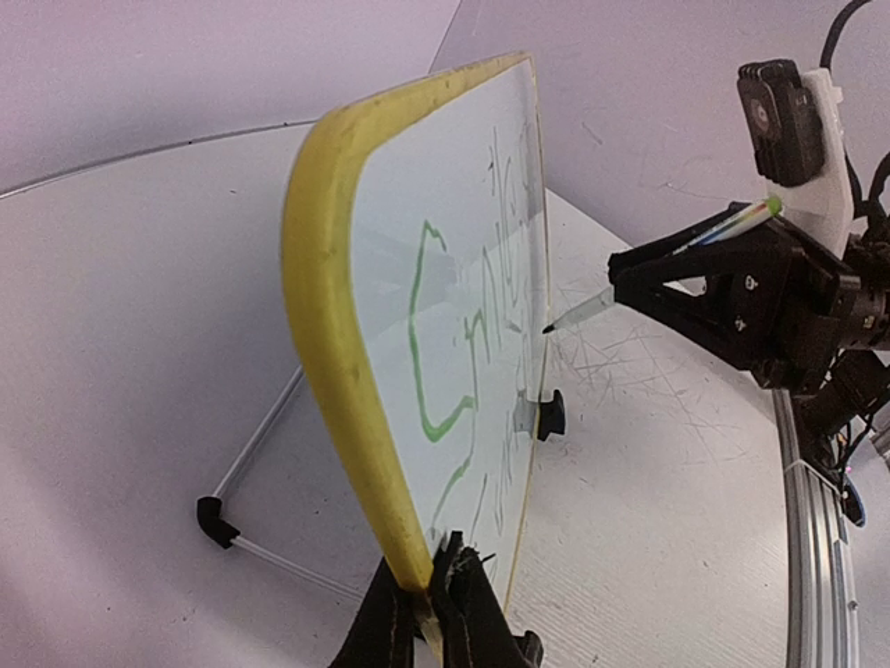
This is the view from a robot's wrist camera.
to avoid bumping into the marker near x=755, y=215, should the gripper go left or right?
left
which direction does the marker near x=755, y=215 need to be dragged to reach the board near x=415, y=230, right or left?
left
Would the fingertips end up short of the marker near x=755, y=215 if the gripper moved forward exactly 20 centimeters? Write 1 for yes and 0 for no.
0
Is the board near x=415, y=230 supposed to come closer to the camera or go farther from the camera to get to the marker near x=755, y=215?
farther
